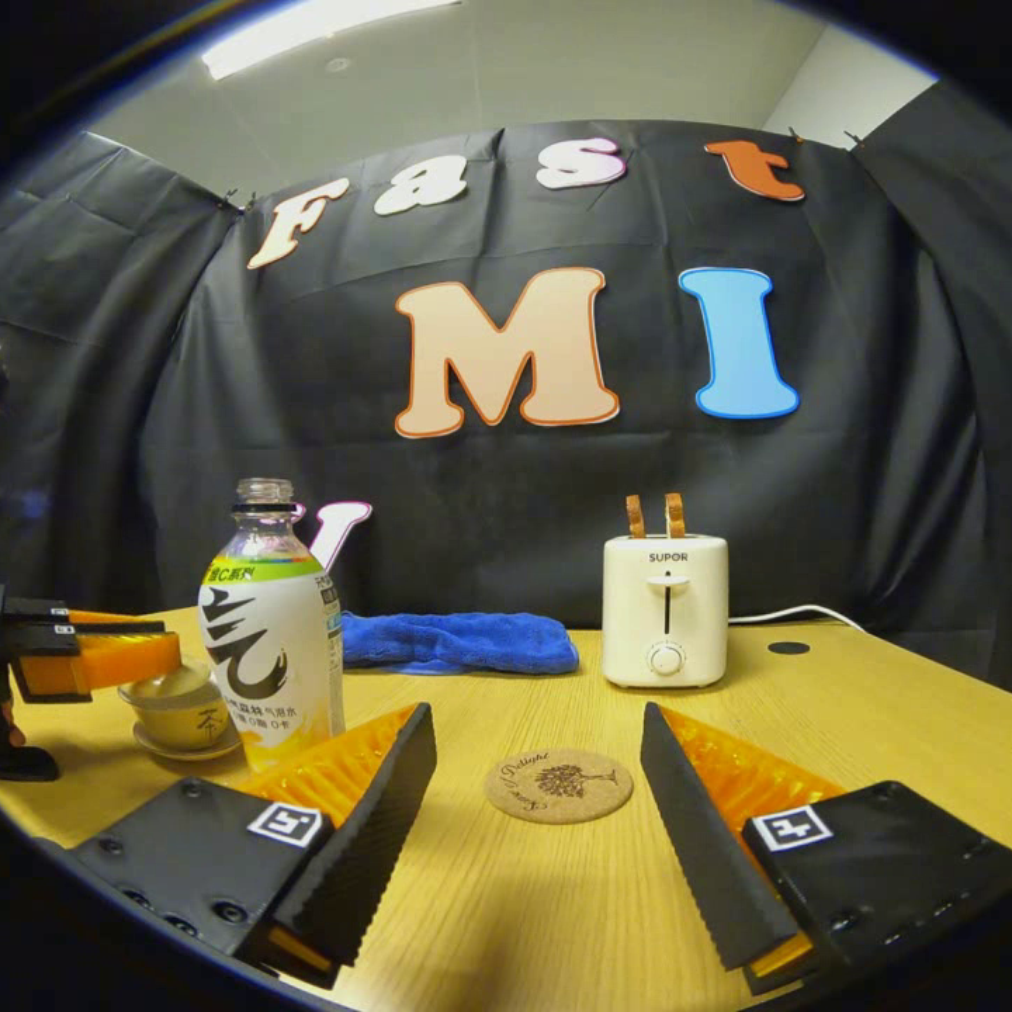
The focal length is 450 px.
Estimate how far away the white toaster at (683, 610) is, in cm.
42.5
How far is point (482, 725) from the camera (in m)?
0.336
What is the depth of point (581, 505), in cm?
67.9
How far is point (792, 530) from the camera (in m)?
0.575
